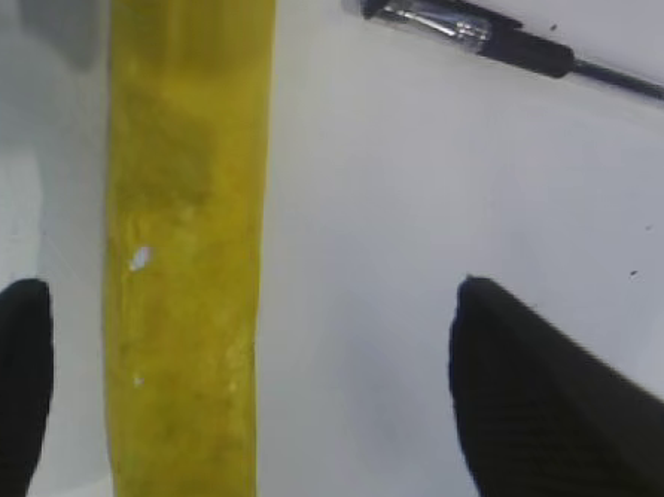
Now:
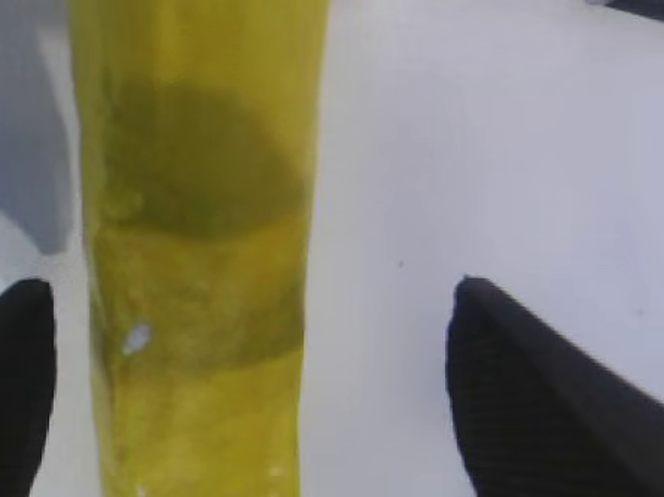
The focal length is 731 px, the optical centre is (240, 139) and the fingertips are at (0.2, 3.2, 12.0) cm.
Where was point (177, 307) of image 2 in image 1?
[170, 235]
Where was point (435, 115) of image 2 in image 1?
[357, 132]
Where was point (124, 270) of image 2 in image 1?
[133, 205]
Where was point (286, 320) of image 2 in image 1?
[246, 255]
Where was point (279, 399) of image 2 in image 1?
[240, 314]
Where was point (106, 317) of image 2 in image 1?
[119, 237]
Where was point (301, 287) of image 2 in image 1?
[257, 233]
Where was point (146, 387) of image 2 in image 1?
[145, 297]
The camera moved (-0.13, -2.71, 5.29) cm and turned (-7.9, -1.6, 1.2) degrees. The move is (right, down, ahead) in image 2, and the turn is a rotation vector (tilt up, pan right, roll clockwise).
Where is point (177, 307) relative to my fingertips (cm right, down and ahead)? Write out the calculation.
Match in image 1: (170, 235)
Lens distortion: small
With the camera's turn undone = (170, 235) rotated by (7.9, 1.6, -1.2) degrees = (192, 135)
Disparity in y = 135 − 307 = -172 px
Pixels from centre = 135 − 139 = -4 px
Depth = (focal length × move down − pixels from centre × move ahead) / disparity = (731 × (-2.71) − (-4) × 5.29) / (-172) = (-1981.01 − (-21.16)) / (-172) = -1959.85 / (-172) = 11.4 cm
Right of the camera = (x − centre x) × depth / focal length = (177 − 240) × 11.4 / 731 = -1.0 cm
Down from the camera = (y − centre y) × depth / focal length = (307 − 139) × 11.4 / 731 = 2.6 cm
Offset = (right, down, depth) − fingertips = (-1.0, 2.6, 11.4) − (0.2, 3.2, 12.0) = (-1.2, -0.6, -0.6) cm
Would closing now pinch that exact spot? yes
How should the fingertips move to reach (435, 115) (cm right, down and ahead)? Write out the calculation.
Match in image 1: (357, 132)
Lens distortion: small
With the camera's turn undone = (357, 132) rotated by (7.9, 1.6, -1.2) degrees = (378, 27)
Disparity in y = 27 − 115 = -88 px
Pixels from centre = 27 − 139 = -112 px
Depth = (focal length × move down − pixels from centre × move ahead) / disparity = (731 × (-2.71) − (-112) × 5.29) / (-88) = (-1981.01 − (-592.48)) / (-88) = -1388.53 / (-88) = 15.8 cm
Right of the camera = (x − centre x) × depth / focal length = (435 − 240) × 15.8 / 731 = 4.2 cm
Down from the camera = (y − centre y) × depth / focal length = (115 − 139) × 15.8 / 731 = -0.5 cm
Offset = (right, down, depth) − fingertips = (4.2, -0.5, 15.8) − (0.2, 3.2, 12.0) = (4.0, -3.7, 3.8) cm
Would closing now pinch that exact spot? no
